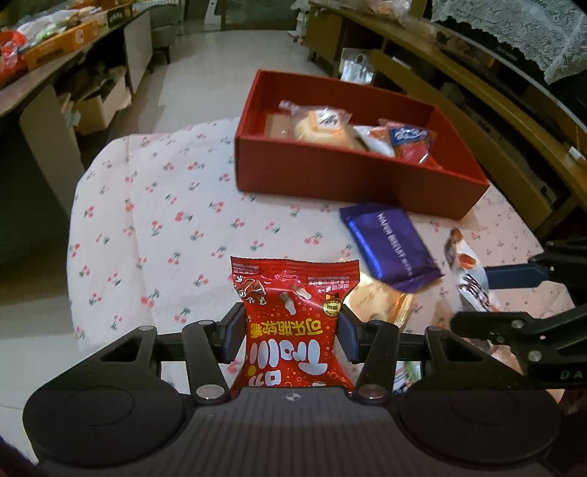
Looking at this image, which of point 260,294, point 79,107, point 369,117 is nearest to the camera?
point 260,294

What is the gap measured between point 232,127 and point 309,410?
361 millimetres

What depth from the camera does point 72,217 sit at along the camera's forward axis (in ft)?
0.69

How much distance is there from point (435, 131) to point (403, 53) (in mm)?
488

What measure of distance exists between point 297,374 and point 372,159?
0.19 metres

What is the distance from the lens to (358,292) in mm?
220

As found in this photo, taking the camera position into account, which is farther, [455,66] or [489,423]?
[455,66]

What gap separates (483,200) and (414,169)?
8.02 inches

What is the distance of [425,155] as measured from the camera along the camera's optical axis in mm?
292

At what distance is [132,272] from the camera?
20.5cm

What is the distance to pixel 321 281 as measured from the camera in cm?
14.9

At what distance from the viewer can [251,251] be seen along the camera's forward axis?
239mm

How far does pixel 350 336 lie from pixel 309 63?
1633 millimetres

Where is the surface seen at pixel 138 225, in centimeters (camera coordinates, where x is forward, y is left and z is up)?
(23.8, 15.1, 2.2)

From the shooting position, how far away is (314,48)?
1.18 meters

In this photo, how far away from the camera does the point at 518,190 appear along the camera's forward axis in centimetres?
36.6

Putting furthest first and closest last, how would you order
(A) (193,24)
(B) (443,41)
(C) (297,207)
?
(A) (193,24)
(B) (443,41)
(C) (297,207)

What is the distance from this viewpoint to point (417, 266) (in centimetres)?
24.3

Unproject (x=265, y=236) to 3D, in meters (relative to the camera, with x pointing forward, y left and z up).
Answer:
(0.250, 0.025, 0.010)

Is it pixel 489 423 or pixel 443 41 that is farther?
pixel 443 41

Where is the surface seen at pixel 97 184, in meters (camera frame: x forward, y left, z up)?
(0.237, 0.211, 0.069)

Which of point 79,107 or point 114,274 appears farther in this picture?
point 79,107

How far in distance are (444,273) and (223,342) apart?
0.24 m
